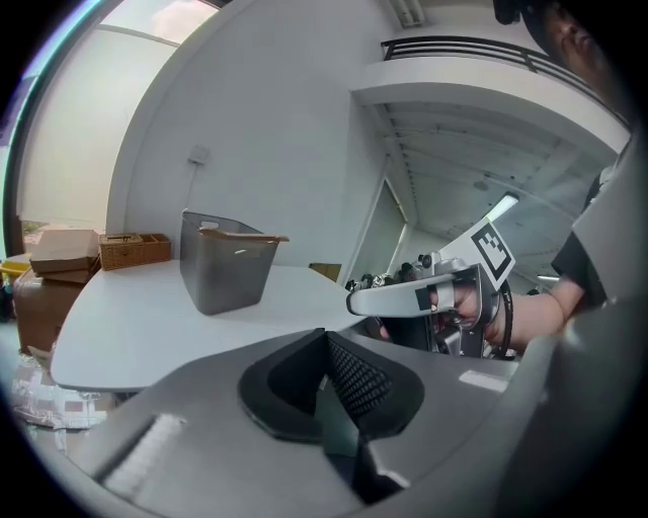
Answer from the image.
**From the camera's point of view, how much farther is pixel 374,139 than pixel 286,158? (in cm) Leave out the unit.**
65.2

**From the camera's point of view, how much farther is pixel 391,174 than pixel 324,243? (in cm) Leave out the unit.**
81.1

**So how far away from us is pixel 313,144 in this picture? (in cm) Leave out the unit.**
101.8

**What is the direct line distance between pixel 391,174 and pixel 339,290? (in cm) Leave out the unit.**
250.6

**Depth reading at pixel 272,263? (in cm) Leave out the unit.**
119.1

